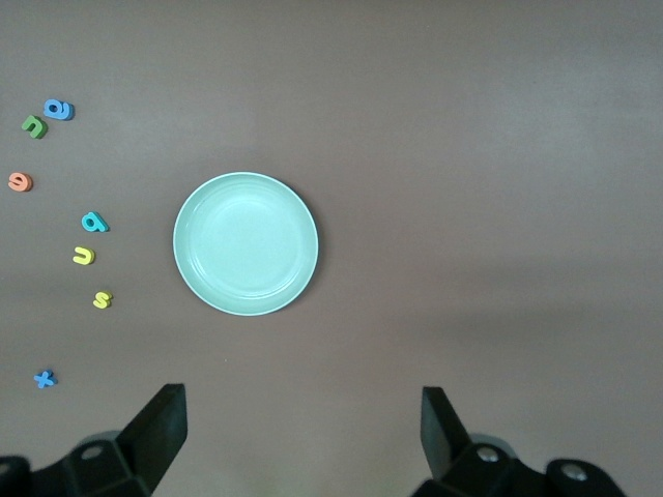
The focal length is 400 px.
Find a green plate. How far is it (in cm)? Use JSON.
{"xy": [246, 244], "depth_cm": 56.7}
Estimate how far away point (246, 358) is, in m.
0.60
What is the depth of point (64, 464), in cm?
10.3
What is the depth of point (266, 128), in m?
0.55
